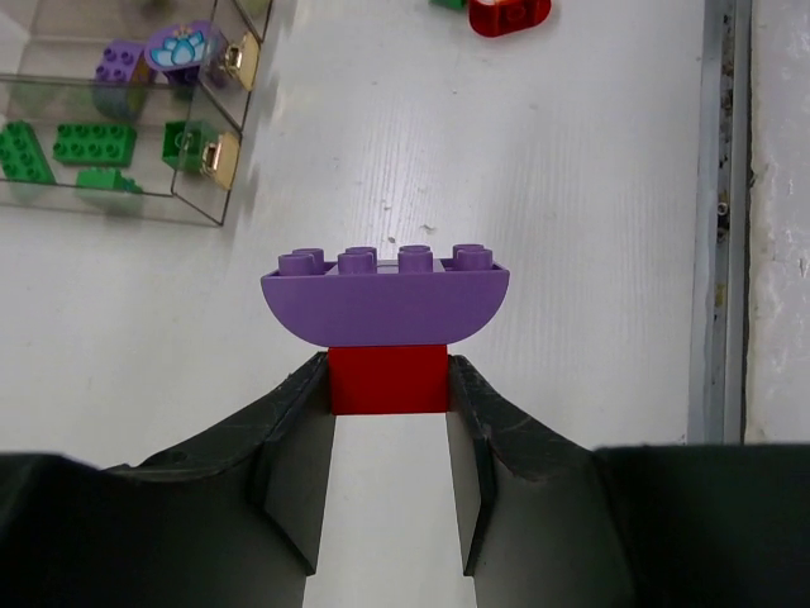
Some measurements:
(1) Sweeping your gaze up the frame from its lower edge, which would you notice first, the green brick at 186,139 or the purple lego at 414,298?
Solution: the purple lego
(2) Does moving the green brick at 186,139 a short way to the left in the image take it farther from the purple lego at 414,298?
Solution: yes
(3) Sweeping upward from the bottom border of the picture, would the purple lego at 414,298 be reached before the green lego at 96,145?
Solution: yes
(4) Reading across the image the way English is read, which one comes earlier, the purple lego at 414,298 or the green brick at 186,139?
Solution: the green brick
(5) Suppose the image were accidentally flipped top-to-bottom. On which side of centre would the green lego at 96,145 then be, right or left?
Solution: left
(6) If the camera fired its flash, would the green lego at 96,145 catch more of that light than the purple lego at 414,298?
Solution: no
